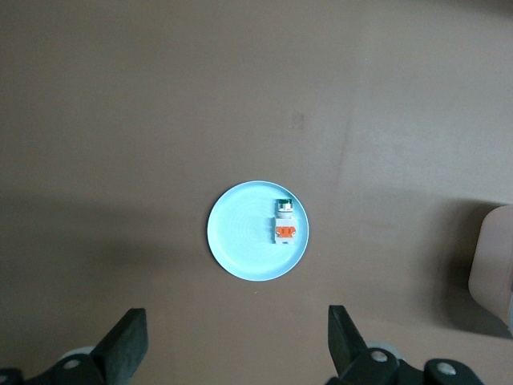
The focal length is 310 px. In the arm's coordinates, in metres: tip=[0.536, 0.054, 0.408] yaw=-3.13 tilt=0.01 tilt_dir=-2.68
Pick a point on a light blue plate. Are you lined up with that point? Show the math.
Light blue plate: at (241, 220)
Going straight down, the gripper lands at: (251, 211)
Gap right in the picture ~ -0.019 m
Gap up in the picture ~ -0.018 m
Picture right, in the arm's axes = (cos(yaw), sin(yaw)) = (cos(-3.13), sin(-3.13)) = (-1.000, -0.012)
Picture up, in the arm's axes = (-sin(yaw), cos(yaw)) = (0.012, -1.000)
Move = gap right * picture right + gap up * picture up = -0.019 * (-1.000, -0.012) + (-0.018) * (0.012, -1.000) = (0.019, 0.018) m
New position = tip + move = (0.536, 0.054) + (0.019, 0.018) = (0.555, 0.072) m
Length of the move = sqrt(0.019**2 + 0.018**2) = 0.026 m
Lined up (within 0.02 m)? 0.026 >= 0.02, so no
